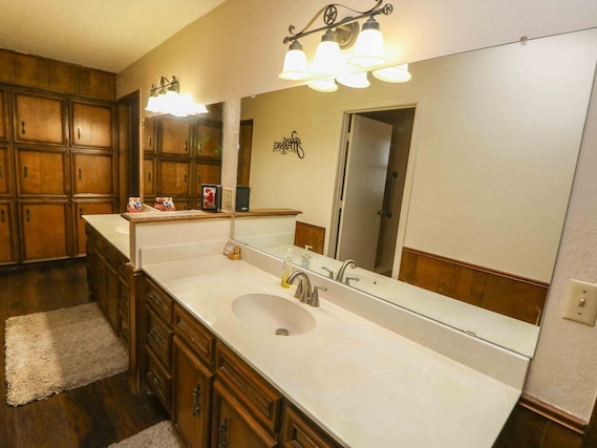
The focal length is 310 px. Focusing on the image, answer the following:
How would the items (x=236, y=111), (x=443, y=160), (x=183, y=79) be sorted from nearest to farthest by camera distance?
1. (x=443, y=160)
2. (x=236, y=111)
3. (x=183, y=79)

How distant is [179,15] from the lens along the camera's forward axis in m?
2.21

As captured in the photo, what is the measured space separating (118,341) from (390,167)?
2346mm

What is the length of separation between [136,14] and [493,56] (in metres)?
2.35

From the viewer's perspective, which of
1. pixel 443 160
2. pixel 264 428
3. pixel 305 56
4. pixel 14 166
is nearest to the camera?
pixel 264 428

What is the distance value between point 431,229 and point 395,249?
18 centimetres

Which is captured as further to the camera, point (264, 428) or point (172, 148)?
point (172, 148)

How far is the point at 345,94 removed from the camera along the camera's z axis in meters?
1.43

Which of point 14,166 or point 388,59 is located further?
point 14,166

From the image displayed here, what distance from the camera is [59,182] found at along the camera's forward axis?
372 cm

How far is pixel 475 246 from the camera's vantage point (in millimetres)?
1083

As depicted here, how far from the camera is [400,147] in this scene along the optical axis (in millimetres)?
1263

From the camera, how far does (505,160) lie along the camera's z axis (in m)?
1.00

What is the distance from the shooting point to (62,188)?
375 centimetres

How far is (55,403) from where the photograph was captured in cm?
175

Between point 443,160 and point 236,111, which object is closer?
point 443,160

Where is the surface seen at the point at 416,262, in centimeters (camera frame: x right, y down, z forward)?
(46, 15, 125)

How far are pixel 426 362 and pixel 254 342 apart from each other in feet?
1.88

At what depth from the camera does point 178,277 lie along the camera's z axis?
1620 millimetres

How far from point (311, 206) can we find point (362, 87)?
0.62m

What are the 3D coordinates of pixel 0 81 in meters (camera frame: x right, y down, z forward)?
(-3.14, -1.50, 3.22)

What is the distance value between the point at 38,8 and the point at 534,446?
11.8ft

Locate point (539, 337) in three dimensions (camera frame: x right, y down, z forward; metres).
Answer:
(0.69, 0.33, 0.92)
